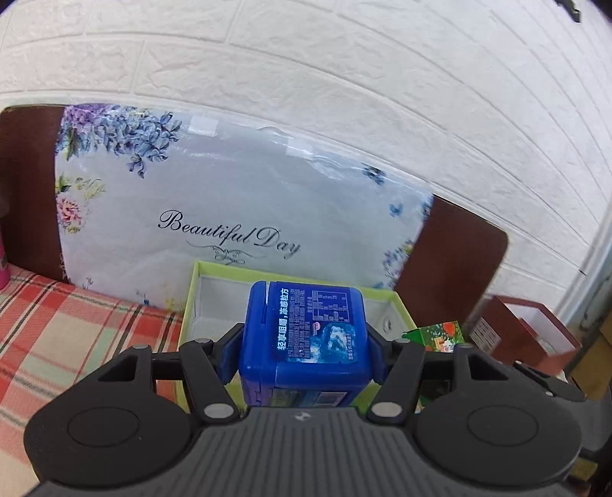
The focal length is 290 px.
Which object has the greater depth, point x=126, y=169 or point x=144, y=359?
point x=126, y=169

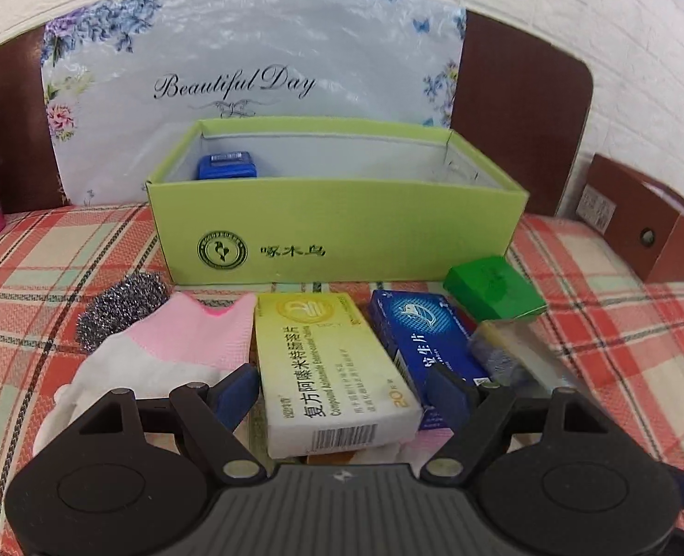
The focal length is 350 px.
Which object has the greater depth, point x=186, y=268 or point x=598, y=171?
point x=598, y=171

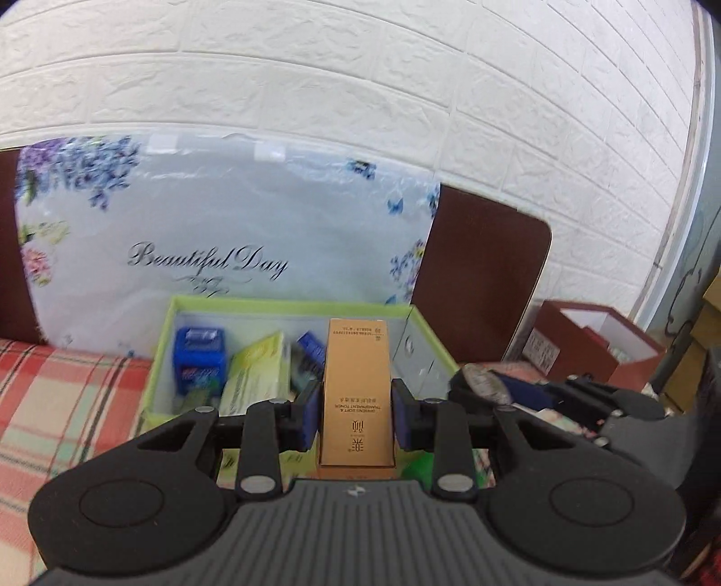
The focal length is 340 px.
Which object has the greater depth, point x=98, y=225 or point x=349, y=331?
point x=98, y=225

